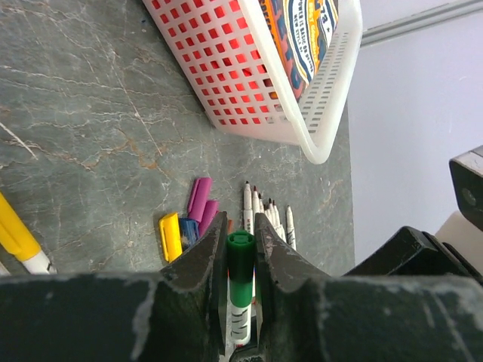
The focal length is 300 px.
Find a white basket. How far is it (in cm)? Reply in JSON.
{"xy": [220, 41], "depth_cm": 20.1}
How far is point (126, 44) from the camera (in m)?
0.21
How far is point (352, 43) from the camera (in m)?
0.39
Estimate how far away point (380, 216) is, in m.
0.73
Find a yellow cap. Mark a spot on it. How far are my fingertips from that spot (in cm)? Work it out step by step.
Where the fingertips would meet: pixel (241, 218), depth ≈ 14.9 cm
Yellow cap: pixel (168, 224), depth ≈ 22.4 cm
Ahead = object depth - fingertip depth = 22.4 - 14.9 = 7.5 cm
Right of the fingertips ≈ -5.7 cm
Down from the fingertips ≈ 1.4 cm
Straight-line distance = sqrt(ahead^2 + right^2 + down^2) = sqrt(7.5^2 + (-5.7)^2 + 1.4^2) = 9.5 cm
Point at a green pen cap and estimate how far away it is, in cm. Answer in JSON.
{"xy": [240, 241], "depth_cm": 12.4}
